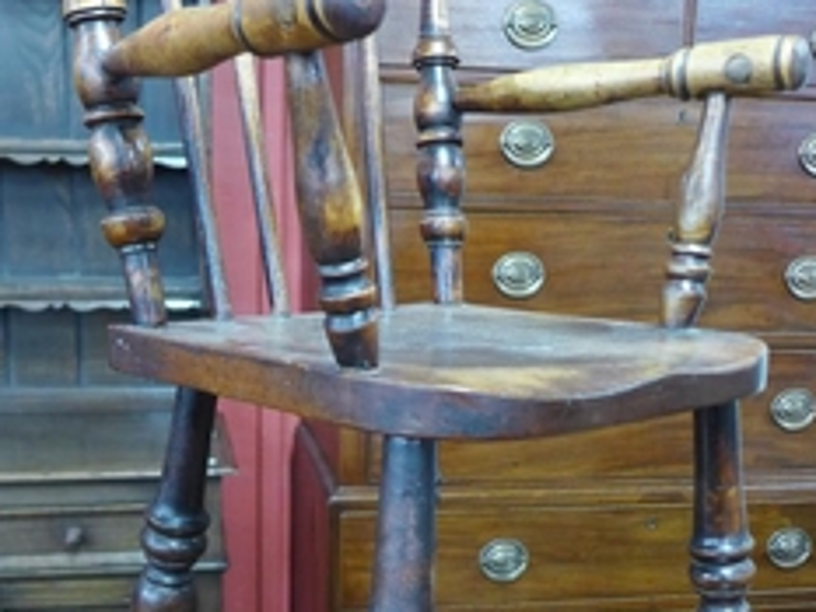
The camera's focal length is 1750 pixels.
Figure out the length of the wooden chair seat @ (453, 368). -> Roughly 0.44 metres
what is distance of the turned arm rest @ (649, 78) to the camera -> Roughly 1.33 metres
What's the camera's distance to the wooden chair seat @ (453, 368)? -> Roughly 1.15 metres
